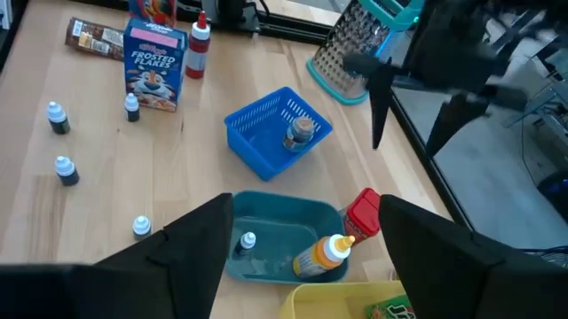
Starting from the centre of the picture, which direction leads toward the small bottle near [56, 113], left or right? left
Counting the small bottle near [56, 113] and the red bottle near [200, 40], how many lie further left in the image than the red bottle near [200, 40]: none or one? one
If you rotated this photo by 180 degrees, would the red bottle near [200, 40] be the higher of the two, compared with the small bottle near [56, 113]? no
